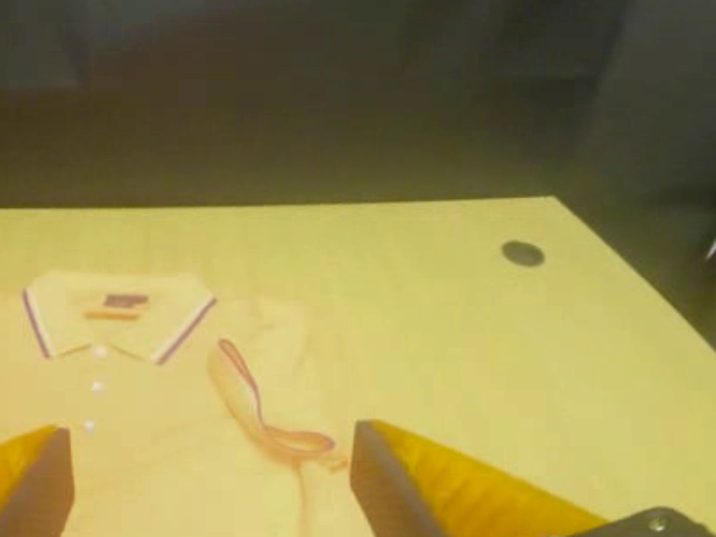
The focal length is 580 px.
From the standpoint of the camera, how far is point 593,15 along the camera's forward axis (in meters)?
0.615

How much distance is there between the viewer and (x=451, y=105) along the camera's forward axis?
2.158 feet

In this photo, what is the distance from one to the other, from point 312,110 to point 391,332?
0.965ft

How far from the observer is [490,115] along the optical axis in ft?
2.251

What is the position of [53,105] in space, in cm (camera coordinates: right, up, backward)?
(-32.4, 19.8, -52.1)

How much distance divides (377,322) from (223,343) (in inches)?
6.42

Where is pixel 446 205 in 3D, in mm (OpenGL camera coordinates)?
(121, 92, -754)

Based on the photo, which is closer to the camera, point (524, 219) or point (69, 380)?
point (69, 380)

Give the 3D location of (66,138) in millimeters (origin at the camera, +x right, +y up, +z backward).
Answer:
(-322, 162, -553)

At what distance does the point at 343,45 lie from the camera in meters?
0.565

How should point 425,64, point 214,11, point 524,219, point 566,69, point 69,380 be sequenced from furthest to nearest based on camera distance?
point 524,219, point 566,69, point 425,64, point 214,11, point 69,380

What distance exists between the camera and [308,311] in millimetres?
534

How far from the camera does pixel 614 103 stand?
702 millimetres

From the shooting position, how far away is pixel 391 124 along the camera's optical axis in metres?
0.657

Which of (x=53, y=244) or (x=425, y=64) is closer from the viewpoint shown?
(x=53, y=244)

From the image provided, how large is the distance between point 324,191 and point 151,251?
0.779ft

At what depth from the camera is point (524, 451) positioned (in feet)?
1.384

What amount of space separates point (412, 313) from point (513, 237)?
226mm

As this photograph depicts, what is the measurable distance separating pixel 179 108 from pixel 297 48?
150 mm

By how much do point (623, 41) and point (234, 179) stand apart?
1.850 ft

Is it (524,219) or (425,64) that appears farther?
(524,219)

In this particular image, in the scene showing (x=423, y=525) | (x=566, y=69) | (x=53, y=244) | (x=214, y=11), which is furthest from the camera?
(x=566, y=69)

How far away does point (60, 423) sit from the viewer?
0.362m
